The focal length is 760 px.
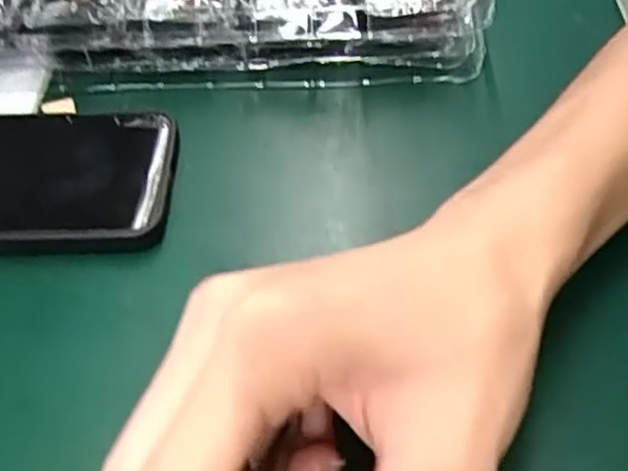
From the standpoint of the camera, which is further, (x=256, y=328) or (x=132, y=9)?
(x=132, y=9)

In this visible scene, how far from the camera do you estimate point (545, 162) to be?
254 mm

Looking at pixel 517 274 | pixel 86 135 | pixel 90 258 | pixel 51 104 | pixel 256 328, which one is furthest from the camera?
pixel 51 104

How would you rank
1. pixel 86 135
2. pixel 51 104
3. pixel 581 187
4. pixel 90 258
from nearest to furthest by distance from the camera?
pixel 581 187, pixel 90 258, pixel 86 135, pixel 51 104

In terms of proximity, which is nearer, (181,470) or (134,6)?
(181,470)

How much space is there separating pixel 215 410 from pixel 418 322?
0.056 m

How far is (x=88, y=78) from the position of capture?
37.7 centimetres

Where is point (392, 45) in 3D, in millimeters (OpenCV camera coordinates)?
(37, -90, 364)

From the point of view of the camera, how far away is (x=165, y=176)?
0.323m

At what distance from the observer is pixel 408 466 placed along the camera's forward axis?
188mm

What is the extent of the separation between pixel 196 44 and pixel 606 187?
199 millimetres

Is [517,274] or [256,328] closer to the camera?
[256,328]

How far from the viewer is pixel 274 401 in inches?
7.13

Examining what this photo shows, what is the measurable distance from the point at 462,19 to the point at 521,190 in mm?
140

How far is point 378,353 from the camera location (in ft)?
0.624

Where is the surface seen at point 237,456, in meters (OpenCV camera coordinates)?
(-0.018, 0.053, 0.182)

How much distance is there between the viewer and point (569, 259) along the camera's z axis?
0.234 m

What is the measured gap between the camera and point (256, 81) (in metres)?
0.374

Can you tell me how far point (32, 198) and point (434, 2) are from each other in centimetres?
20.1

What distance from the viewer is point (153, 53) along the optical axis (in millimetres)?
368

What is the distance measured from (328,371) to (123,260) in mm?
150

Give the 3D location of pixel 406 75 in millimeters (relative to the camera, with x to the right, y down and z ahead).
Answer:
(45, -77, 372)

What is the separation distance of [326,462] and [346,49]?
21.1 cm
